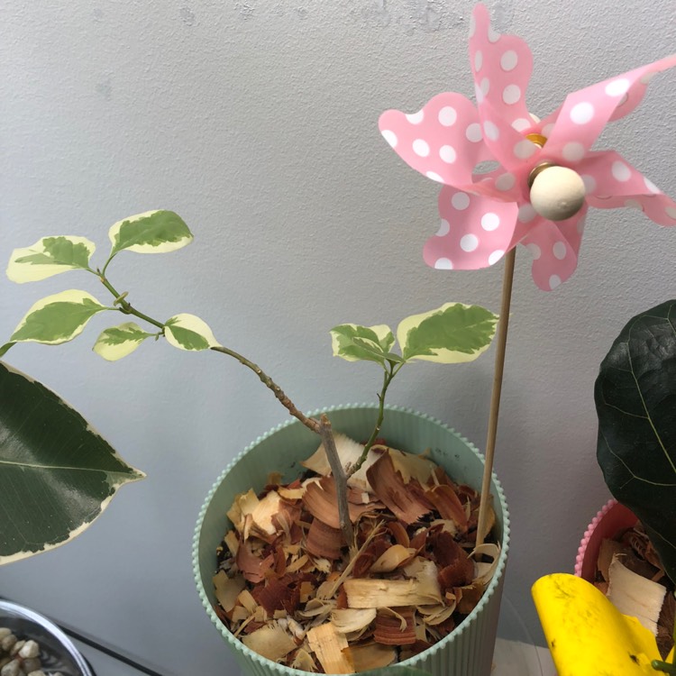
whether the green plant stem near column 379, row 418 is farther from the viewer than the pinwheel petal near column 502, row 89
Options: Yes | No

Yes

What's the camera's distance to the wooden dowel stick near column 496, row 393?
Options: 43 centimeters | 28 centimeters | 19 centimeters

43 centimeters

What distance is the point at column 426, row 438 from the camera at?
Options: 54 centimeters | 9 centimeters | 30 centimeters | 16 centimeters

54 centimeters

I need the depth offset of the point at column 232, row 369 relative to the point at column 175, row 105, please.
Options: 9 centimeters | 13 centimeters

9 centimeters

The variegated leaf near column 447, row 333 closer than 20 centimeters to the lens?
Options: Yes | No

No

